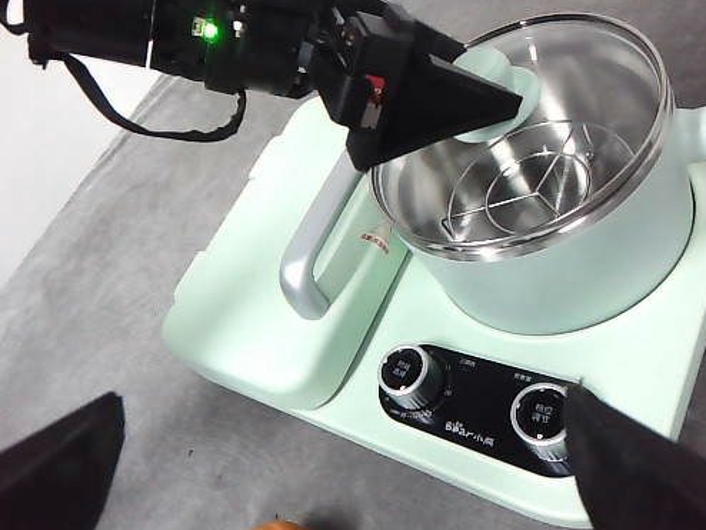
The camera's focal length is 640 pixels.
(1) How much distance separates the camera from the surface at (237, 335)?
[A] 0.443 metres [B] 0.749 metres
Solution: A
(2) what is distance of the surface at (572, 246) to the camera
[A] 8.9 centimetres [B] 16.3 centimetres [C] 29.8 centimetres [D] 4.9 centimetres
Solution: C
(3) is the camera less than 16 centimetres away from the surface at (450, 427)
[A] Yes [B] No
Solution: B
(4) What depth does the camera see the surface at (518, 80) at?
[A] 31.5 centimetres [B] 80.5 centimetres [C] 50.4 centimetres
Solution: A
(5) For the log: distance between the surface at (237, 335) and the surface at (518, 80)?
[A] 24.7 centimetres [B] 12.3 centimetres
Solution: A
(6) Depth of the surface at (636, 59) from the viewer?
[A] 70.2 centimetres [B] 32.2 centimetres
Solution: B
